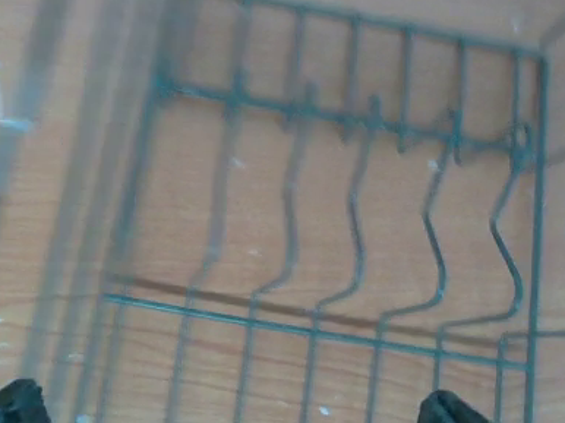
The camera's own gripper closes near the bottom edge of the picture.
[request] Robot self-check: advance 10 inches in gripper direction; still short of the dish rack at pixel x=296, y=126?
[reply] no
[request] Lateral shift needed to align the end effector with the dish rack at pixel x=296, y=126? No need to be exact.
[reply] right by 3 centimetres
